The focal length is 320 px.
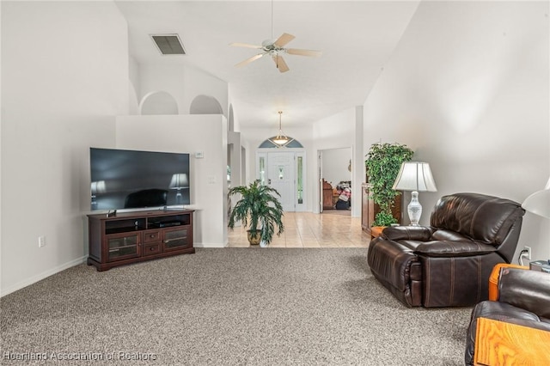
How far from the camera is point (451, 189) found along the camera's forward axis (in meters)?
4.36

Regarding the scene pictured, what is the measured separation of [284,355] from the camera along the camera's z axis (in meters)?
2.00

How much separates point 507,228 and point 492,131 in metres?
1.36

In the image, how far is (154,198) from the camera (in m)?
4.57

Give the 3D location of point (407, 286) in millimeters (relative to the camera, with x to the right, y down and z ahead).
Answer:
(1131, 882, 2701)

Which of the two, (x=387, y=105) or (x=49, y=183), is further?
(x=387, y=105)

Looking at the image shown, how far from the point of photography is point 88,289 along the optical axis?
126 inches

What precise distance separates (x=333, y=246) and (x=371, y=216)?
1315mm

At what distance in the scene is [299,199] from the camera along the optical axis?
33.8 feet

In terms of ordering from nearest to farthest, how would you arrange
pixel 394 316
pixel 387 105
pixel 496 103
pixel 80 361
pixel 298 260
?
pixel 80 361, pixel 394 316, pixel 496 103, pixel 298 260, pixel 387 105

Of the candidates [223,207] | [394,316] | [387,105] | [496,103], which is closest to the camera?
[394,316]

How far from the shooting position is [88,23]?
431cm

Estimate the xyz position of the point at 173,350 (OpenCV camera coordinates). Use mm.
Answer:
(-661, 1085, 2059)

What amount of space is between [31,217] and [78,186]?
83 centimetres

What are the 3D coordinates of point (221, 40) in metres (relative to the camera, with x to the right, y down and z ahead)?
(-0.92, -2.43, 5.41)

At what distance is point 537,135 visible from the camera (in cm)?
289

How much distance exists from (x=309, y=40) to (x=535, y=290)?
479 centimetres

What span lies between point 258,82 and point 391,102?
2.76m

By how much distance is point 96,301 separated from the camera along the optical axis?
2.86 m

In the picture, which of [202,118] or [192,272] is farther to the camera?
[202,118]

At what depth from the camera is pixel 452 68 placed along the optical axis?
167 inches

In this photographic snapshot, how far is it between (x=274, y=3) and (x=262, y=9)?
0.22m
